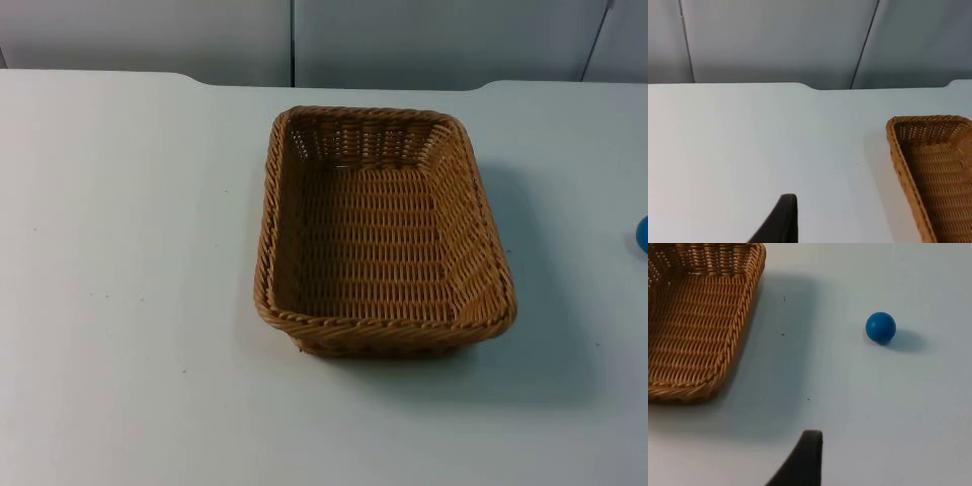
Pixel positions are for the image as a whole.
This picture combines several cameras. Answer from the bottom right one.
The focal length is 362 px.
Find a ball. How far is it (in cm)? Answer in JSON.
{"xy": [880, 326], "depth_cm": 48.2}
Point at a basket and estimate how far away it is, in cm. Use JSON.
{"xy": [742, 325], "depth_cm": 44.8}
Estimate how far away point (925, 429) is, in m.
0.42
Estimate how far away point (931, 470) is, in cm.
39.2
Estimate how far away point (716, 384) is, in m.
0.40
